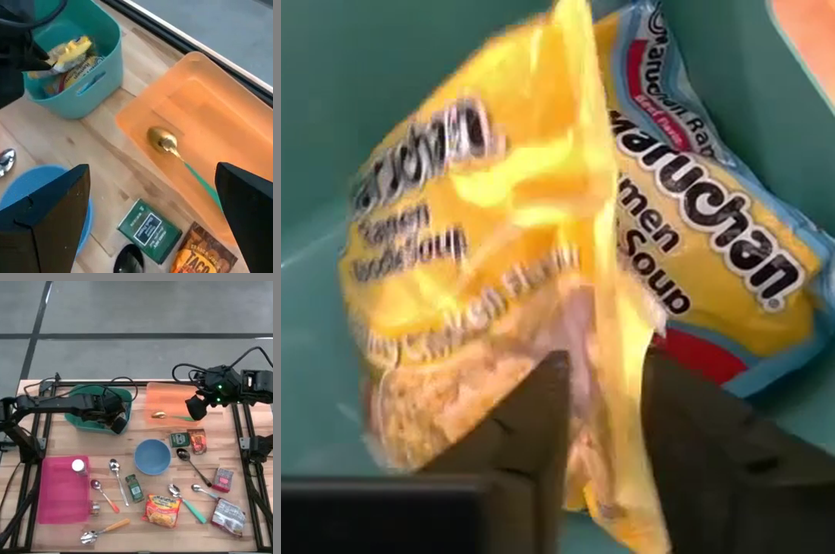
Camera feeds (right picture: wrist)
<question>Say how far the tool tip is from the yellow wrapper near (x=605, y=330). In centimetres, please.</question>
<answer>1.0</answer>
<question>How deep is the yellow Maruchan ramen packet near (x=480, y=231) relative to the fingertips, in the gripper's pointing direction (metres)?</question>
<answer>0.032</answer>
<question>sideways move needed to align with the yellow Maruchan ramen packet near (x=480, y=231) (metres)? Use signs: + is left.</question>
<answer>+0.031</answer>
